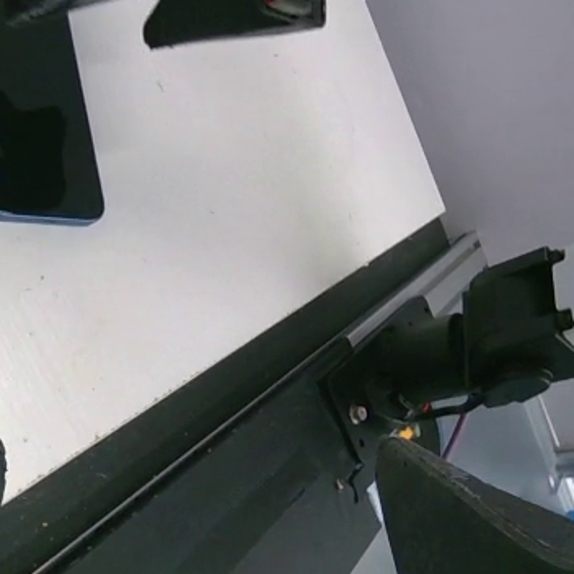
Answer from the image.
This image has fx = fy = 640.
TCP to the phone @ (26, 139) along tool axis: 0.204 m
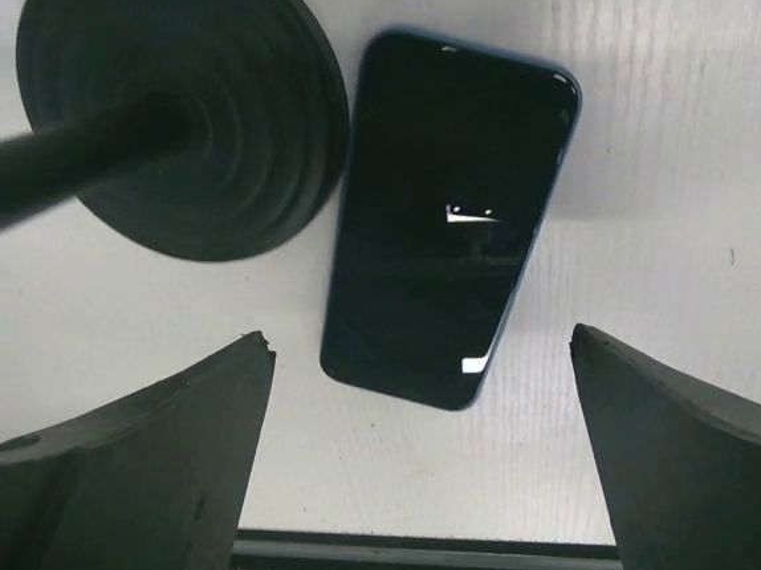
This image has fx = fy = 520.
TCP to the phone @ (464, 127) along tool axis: 0.068 m
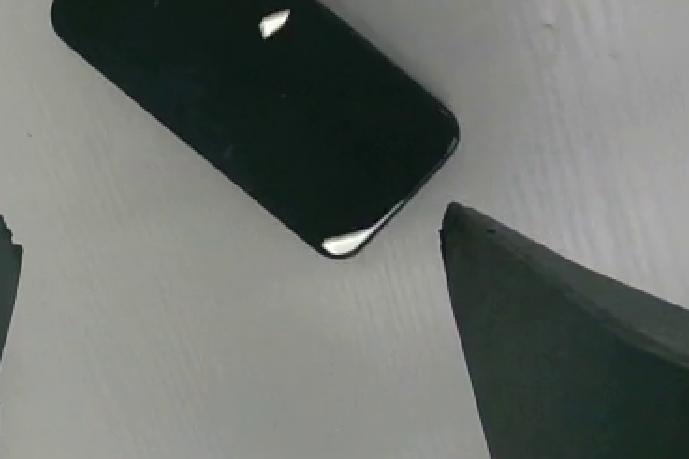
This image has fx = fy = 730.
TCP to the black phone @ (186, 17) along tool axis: 0.122 m
